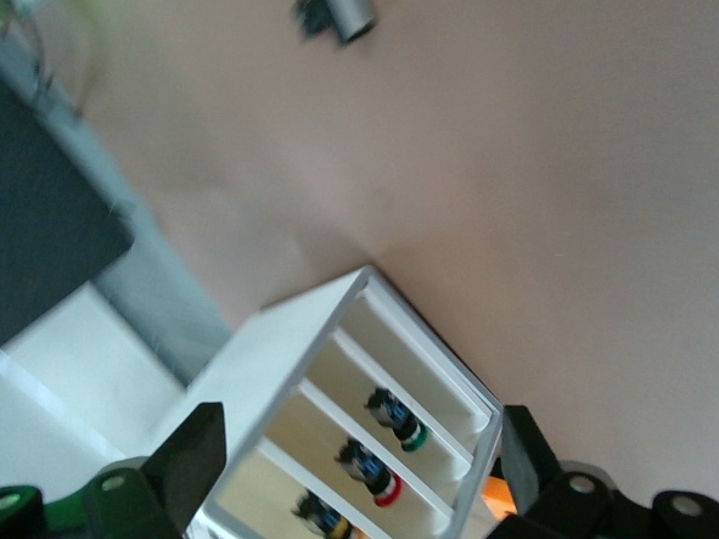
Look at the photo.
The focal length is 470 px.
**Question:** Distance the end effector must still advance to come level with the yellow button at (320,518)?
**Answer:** 27.6 centimetres.

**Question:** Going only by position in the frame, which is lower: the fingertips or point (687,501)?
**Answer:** Point (687,501).

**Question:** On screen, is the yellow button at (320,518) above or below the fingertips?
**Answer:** Below.

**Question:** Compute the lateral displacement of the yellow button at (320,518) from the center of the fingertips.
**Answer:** Left by 6.1 centimetres.

